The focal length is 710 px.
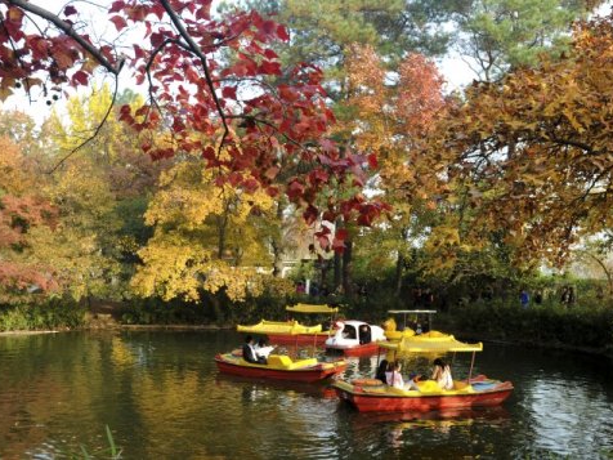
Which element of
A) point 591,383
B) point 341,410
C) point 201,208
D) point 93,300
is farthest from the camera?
point 93,300

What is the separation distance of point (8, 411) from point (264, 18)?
51.4 ft

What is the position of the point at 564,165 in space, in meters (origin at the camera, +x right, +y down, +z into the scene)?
(2.68, -0.67, 7.33)

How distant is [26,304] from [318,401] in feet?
64.8

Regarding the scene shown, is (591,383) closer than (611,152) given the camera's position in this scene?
No

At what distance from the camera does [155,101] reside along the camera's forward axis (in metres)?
5.32

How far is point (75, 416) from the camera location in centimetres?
1696

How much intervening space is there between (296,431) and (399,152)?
17.6m

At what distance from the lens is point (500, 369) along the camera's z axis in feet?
84.0

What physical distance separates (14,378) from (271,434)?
33.3 ft

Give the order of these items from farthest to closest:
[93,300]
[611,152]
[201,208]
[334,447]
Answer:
[93,300], [201,208], [334,447], [611,152]

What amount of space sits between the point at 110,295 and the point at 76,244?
4.82 meters

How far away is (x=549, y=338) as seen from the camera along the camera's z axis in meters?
32.5

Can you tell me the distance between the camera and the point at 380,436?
1587cm

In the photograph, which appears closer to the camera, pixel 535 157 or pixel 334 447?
pixel 535 157

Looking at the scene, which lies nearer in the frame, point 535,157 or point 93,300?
point 535,157

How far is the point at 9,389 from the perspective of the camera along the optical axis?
20014 mm

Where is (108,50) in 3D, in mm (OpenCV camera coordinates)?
(-1440, -1304, 5185)

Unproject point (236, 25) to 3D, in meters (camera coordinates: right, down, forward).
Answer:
(-0.44, -1.28, 4.45)

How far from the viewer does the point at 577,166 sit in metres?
8.27

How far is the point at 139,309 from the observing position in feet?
121

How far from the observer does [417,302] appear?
128ft

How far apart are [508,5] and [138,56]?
33058 mm
